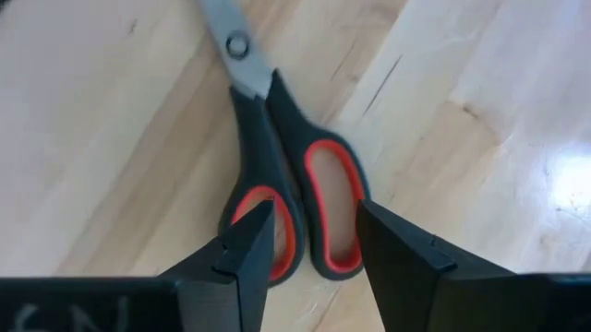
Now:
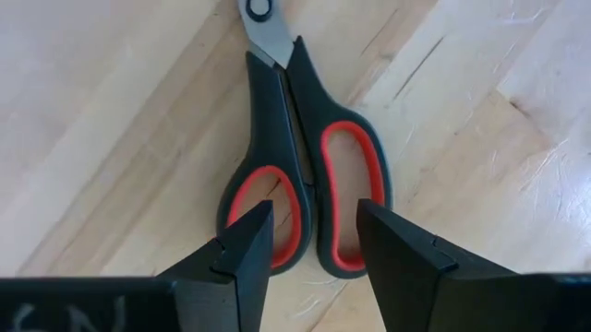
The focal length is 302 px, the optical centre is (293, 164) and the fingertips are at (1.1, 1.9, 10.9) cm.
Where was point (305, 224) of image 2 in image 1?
[298, 236]
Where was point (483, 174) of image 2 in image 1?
[448, 172]
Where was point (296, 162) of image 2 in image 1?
[284, 180]
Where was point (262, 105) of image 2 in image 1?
[249, 133]
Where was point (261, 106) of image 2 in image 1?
[248, 134]
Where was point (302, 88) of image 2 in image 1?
[283, 114]
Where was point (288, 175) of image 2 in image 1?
[278, 192]
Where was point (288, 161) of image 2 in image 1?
[277, 180]
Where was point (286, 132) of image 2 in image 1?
[273, 154]
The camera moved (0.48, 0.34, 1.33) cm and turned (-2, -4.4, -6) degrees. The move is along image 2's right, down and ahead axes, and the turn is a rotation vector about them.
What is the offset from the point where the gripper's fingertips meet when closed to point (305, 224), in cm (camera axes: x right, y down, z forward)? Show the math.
Match in image 1: (298, 236)
Lens distortion: small
Without the rotation = (298, 236) rotated by (2, 4.4, 6) degrees = (314, 227)
Disparity in x = 314 - 305 = 9 px, too small to triangulate
Estimated depth ≈ 12.5 cm
Right of the camera = (x - centre x) * depth / focal length = (305 - 293) * 12.5 / 302 = 0.5 cm
Down from the camera = (y - centre y) * depth / focal length = (224 - 164) * 12.5 / 302 = 2.5 cm
From the fingertips = (right, down, depth) - fingertips = (0.5, 2.5, 12.5) - (1.1, 1.9, 10.9) = (-0.6, 0.6, 1.6) cm
Between the fingers? maybe
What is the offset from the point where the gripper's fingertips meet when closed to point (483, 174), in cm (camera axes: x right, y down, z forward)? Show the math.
Match in image 1: (448, 172)
Lens distortion: small
Without the rotation = (448, 172) rotated by (2, 4.4, 6) degrees = (477, 180)
Disparity in x = 477 - 483 = -6 px, too small to triangulate
Estimated depth ≈ 14.0 cm
Right of the camera = (x - centre x) * depth / focal length = (483 - 293) * 14.0 / 302 = 8.8 cm
Down from the camera = (y - centre y) * depth / focal length = (174 - 164) * 14.0 / 302 = 0.5 cm
From the fingertips = (right, down, depth) - fingertips = (8.8, 0.5, 14.0) - (1.1, 1.9, 10.9) = (7.7, -1.4, 3.1) cm
Between the fingers? no
